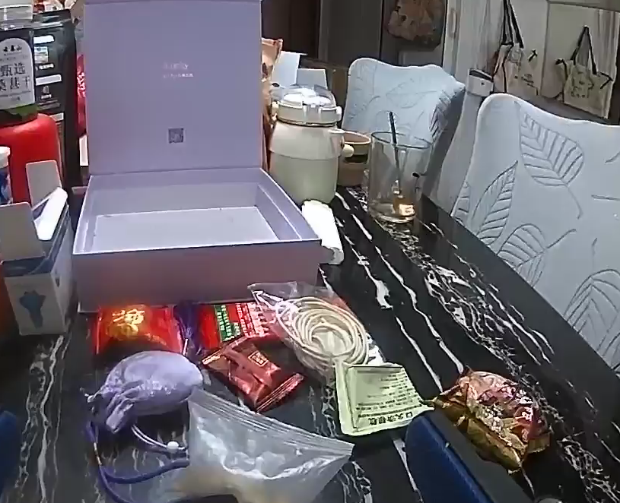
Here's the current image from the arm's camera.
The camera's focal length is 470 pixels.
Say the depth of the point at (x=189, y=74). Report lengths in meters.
0.530
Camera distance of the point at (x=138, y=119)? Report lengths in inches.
20.6
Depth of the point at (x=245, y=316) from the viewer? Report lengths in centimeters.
38.1
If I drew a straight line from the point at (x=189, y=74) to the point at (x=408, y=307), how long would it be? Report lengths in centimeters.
37.0
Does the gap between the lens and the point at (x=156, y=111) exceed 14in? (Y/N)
Y.
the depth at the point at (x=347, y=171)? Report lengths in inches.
28.7
